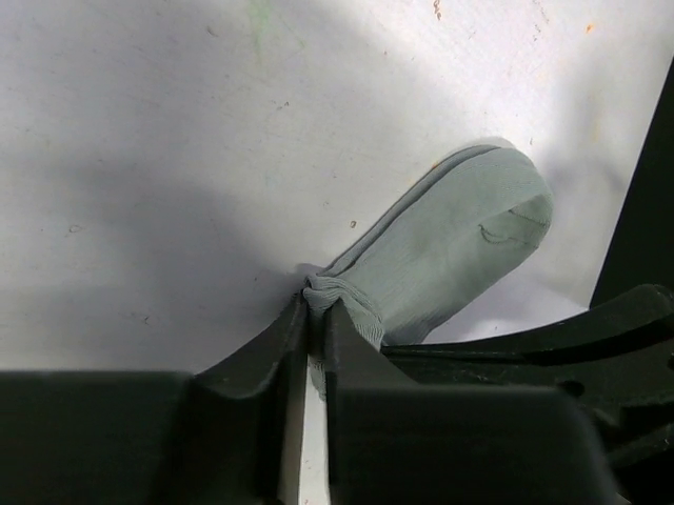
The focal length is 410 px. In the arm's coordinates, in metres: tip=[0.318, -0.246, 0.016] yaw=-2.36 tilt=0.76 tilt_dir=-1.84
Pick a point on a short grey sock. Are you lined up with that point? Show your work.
Short grey sock: at (474, 218)
Going straight down, the gripper lands at: (308, 295)
Error right in the image ≈ 0.073 m
Error up in the image ≈ 0.017 m
Image right, in the arm's axes = (cos(yaw), sin(yaw)) = (cos(-2.36), sin(-2.36)) = (-0.710, -0.704)
Image up, in the arm's axes = (-sin(yaw), cos(yaw)) = (0.704, -0.710)
Move = error right · image right + error up · image up = 0.073 · (-0.710, -0.704) + 0.017 · (0.704, -0.710) = (-0.040, -0.063) m
New position = tip + move = (0.318, -0.246) + (-0.040, -0.063) = (0.278, -0.309) m
Distance to move = √((-0.040)² + (-0.063)²) = 0.075 m
Lined up (within 0.02 m)? 0.075 ≥ 0.02, so no
